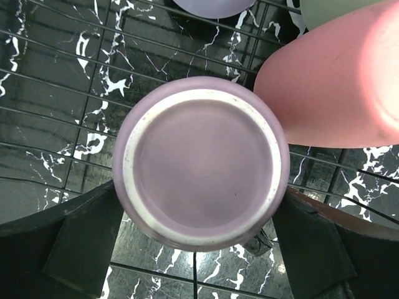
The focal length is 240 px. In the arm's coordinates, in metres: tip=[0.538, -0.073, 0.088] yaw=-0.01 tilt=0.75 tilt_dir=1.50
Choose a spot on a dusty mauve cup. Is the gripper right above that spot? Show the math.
Dusty mauve cup: at (201, 163)
Where the gripper would land: (197, 183)
Gap right in the image: about 0.000 m
Gap up in the image: about 0.018 m
Image right, in the arm's axes = (cos(yaw), sin(yaw)) = (cos(-0.01), sin(-0.01)) = (1.000, -0.010)
Image up, in the arm's axes = (-sin(yaw), cos(yaw)) = (0.010, 1.000)
Move = gap right * image right + gap up * image up = 0.000 * (1.000, -0.010) + 0.018 * (0.010, 1.000) = (0.000, 0.018) m
Goal = tip + move = (0.538, -0.073) + (0.000, 0.018) = (0.538, -0.055) m
Distance to move = sqrt(0.000^2 + 0.018^2) = 0.018 m
Lined up (within 0.02 m)? 0.018 < 0.02, so yes
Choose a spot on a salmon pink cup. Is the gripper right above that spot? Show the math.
Salmon pink cup: at (330, 81)
Where the gripper would land: (197, 183)
Gap right in the image: about 0.052 m
Gap up in the image: about 0.055 m
Image right, in the arm's axes = (cos(yaw), sin(yaw)) = (cos(-0.01), sin(-0.01)) = (1.000, -0.010)
Image up, in the arm's axes = (-sin(yaw), cos(yaw)) = (0.010, 1.000)
Move = gap right * image right + gap up * image up = 0.052 * (1.000, -0.010) + 0.055 * (0.010, 1.000) = (0.053, 0.054) m
Goal = tip + move = (0.538, -0.073) + (0.053, 0.054) = (0.591, -0.019) m
Distance to move = sqrt(0.053^2 + 0.054^2) = 0.076 m
Lined up (within 0.02 m)? 0.076 >= 0.02, so no
